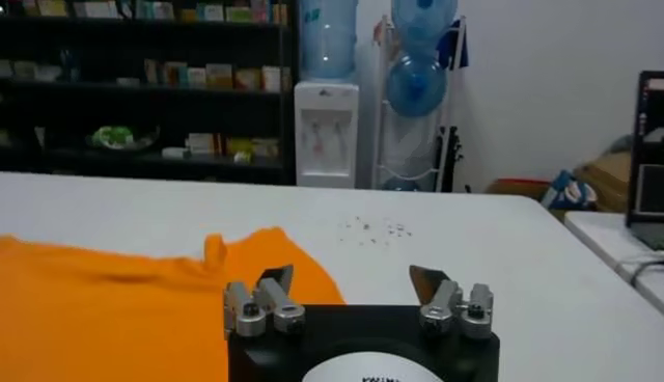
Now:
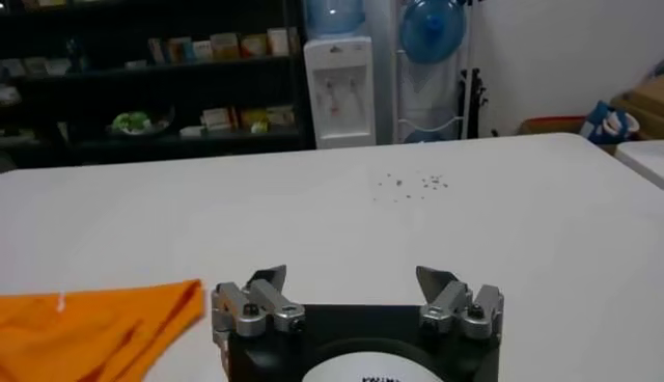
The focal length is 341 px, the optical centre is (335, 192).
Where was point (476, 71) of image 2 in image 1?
[454, 128]
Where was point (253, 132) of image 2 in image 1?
[236, 160]
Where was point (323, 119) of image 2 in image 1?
[305, 157]
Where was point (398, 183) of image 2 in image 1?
[366, 227]
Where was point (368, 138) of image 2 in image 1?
[348, 179]
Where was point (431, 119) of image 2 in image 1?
[409, 168]
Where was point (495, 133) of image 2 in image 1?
[468, 188]
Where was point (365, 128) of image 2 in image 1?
[346, 169]
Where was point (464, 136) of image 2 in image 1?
[438, 188]
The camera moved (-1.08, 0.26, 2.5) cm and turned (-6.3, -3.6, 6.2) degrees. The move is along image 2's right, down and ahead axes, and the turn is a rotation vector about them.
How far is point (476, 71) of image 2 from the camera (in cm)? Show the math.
In image 1: (454, 128)
Lens distortion: small
Without the rotation = (454, 128) rotated by (6.3, 3.6, -6.2) degrees = (472, 72)
Disparity in x = 472 - 476 = -4 px, too small to triangulate
Depth by eye: about 169.7 cm
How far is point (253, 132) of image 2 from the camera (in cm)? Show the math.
In image 1: (236, 160)
Lens distortion: small
Without the rotation = (236, 160) rotated by (6.3, 3.6, -6.2) degrees = (253, 132)
Disparity in x = 253 - 253 = 0 px, too small to triangulate
Depth by eye: about 181.1 cm
